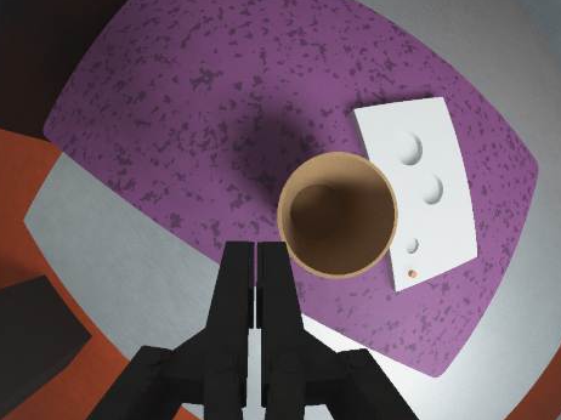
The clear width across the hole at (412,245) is 1.6 cm.
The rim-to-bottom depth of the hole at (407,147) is 0.9 cm.
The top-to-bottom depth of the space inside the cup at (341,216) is 7.8 cm.
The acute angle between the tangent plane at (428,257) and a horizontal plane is 0°.
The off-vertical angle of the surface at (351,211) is 9°.
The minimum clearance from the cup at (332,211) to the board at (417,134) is 2.9 cm.
